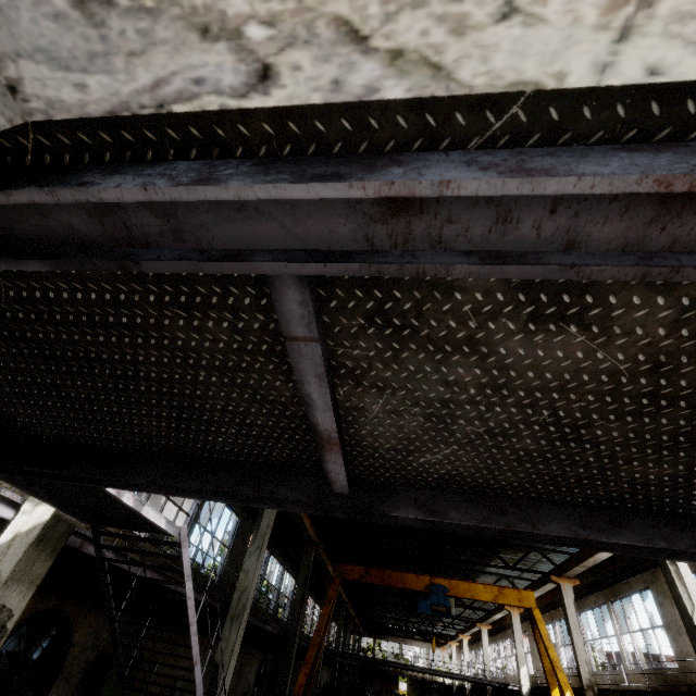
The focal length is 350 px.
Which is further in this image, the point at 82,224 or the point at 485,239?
the point at 82,224

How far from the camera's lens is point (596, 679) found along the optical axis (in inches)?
722

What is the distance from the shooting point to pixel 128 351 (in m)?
1.64

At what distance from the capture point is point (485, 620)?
2880 centimetres

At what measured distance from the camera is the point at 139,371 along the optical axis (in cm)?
175

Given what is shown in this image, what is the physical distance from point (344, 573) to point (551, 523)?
18334 mm

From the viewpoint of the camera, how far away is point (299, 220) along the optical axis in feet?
2.98

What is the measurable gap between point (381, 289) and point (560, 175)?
58 centimetres

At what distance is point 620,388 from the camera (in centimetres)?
134

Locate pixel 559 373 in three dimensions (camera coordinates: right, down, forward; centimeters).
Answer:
(81, 10, 133)

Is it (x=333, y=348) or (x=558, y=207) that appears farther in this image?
(x=333, y=348)

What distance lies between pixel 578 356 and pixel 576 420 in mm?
431

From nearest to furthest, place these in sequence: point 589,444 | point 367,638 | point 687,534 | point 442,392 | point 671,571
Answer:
point 442,392
point 589,444
point 687,534
point 671,571
point 367,638

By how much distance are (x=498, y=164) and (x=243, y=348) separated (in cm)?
115

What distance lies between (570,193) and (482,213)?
18cm

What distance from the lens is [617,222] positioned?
31.4 inches

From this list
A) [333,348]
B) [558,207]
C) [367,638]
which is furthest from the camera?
[367,638]

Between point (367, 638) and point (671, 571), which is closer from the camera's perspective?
point (671, 571)

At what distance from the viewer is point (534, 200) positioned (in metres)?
0.79

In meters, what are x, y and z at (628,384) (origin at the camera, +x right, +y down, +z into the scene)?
(1.06, 0.14, 1.32)

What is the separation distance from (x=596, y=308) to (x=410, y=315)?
577 mm

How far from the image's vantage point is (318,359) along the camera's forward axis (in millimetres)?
1342

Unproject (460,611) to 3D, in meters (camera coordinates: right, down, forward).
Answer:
(12.11, 28.37, 37.44)
